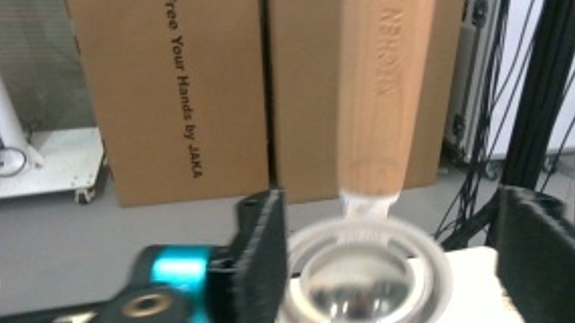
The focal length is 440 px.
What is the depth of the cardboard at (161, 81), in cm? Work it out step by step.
True size ≈ 61.2 cm
Opposite edges: (90, 85), (262, 77)
Size in the image = sqrt((262 - 90)^2 + (85 - 77)^2) = 172 px
Distance from the camera = focal length * true size / size in the image = 440 * 61.2 / 172 = 156.6 cm
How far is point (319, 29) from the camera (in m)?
1.579
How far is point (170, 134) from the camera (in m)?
1.735
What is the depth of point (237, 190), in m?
1.944
